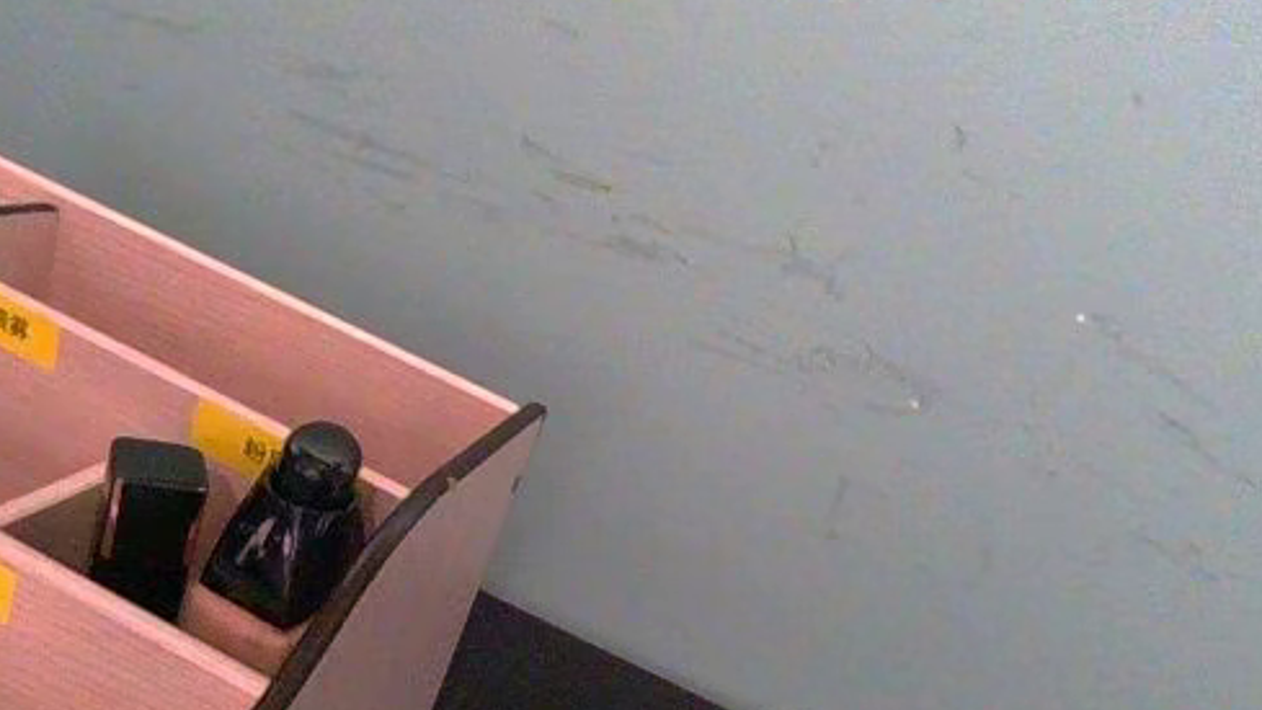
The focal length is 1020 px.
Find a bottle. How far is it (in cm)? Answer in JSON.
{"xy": [292, 538], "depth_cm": 21.3}
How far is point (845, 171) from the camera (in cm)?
36.4
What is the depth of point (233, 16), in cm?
40.6
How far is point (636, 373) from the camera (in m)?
0.41
